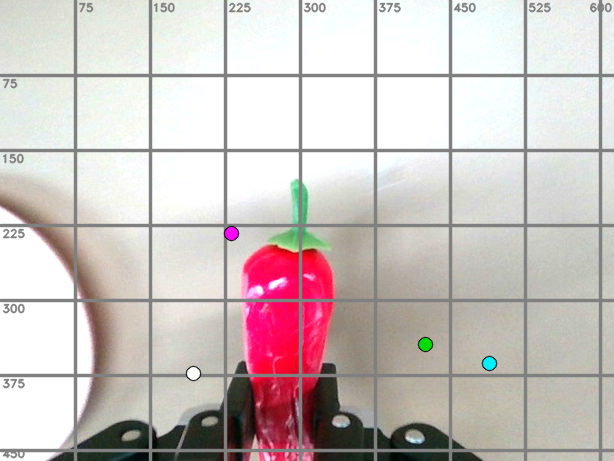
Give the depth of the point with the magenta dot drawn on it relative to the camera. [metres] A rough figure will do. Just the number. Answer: 0.27
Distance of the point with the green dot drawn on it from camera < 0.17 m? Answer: No
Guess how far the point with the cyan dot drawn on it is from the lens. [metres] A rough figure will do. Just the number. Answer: 0.27
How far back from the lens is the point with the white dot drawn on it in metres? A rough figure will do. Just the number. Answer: 0.29
